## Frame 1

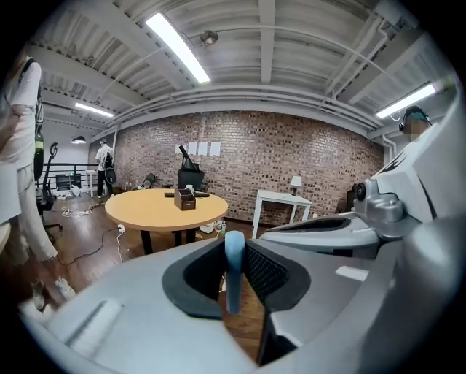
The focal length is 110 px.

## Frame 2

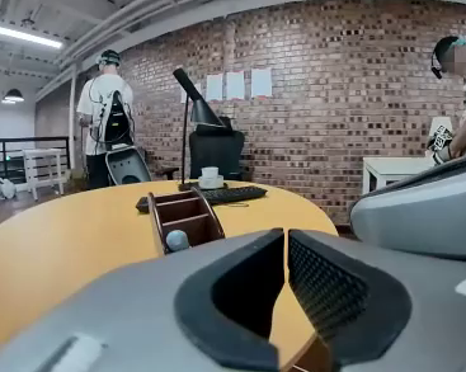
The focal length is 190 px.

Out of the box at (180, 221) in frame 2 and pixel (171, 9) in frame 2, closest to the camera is the box at (180, 221) in frame 2.
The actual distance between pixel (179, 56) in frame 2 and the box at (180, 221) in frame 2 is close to 8.3 feet.
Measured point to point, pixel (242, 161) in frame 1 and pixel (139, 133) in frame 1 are 11.4 feet apart.
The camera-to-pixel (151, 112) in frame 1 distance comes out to 8.4 feet.
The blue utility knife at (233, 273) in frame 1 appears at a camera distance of 0.3 feet.
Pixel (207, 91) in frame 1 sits 6.2 feet from the camera.
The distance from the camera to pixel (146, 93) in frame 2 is 8.4 feet.
